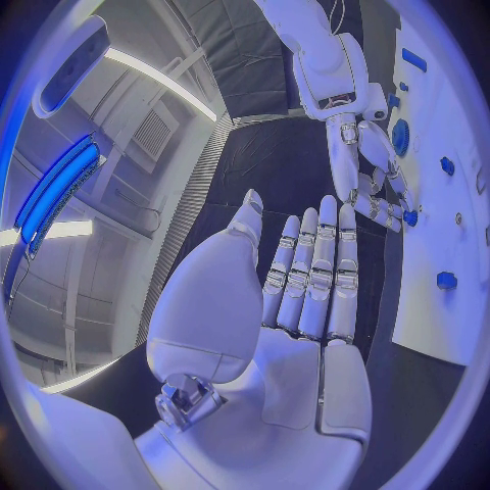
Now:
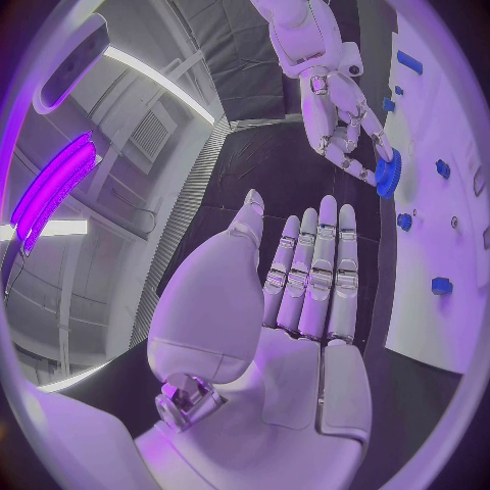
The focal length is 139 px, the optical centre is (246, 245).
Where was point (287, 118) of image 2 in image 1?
[290, 114]
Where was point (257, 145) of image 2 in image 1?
[261, 141]
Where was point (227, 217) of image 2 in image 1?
[230, 215]
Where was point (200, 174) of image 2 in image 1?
[204, 171]
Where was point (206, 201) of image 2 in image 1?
[210, 199]
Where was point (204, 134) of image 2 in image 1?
[207, 131]
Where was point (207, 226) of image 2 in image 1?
[212, 223]
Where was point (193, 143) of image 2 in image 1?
[196, 141]
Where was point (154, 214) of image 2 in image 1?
[159, 213]
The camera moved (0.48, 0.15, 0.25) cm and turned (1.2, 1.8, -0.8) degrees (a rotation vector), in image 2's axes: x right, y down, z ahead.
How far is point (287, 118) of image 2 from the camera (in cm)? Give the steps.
In image 1: (290, 114)
Lens distortion: too large to triangulate
Estimated depth ≈ 104.6 cm
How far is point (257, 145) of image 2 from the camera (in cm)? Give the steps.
In image 1: (261, 141)
Lens distortion: too large to triangulate
Estimated depth ≈ 108.4 cm
